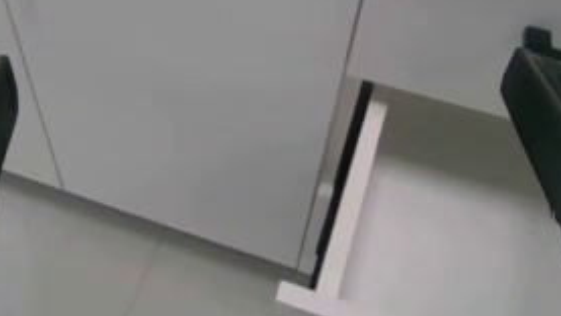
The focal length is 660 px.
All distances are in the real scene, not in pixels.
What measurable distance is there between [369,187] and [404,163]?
0.06 m

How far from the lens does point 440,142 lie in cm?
84.1

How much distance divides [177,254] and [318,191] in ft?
1.18

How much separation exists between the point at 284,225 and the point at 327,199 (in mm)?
104

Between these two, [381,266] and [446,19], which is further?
[381,266]

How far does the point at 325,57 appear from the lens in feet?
2.13

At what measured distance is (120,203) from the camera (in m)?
1.01

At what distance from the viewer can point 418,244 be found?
2.503 ft

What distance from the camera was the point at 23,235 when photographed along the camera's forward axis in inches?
42.52

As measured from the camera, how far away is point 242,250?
3.331ft

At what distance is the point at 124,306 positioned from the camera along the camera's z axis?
1043 mm

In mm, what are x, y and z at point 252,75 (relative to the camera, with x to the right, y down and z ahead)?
(-32, -88, 700)

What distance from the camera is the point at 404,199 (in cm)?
79.2

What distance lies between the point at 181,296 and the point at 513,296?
0.52 meters

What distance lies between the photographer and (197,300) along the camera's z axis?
106.1 cm

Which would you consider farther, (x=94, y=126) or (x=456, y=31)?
(x=94, y=126)

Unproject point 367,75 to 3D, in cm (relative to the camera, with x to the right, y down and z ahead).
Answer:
(8.3, -8.1, 65.6)

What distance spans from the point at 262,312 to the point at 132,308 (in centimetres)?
20.5

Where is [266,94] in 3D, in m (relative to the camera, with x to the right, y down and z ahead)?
(-0.018, -0.070, 0.717)

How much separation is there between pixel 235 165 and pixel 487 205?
302 millimetres
